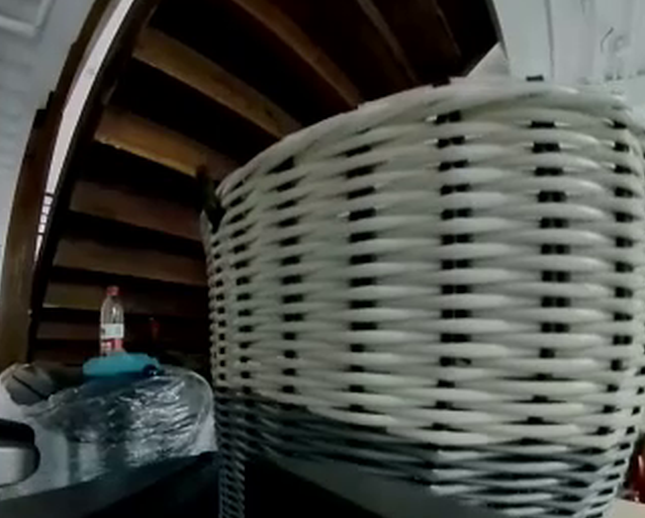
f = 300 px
sensor-to-basket at pixel (451,286) distance	12.3 cm
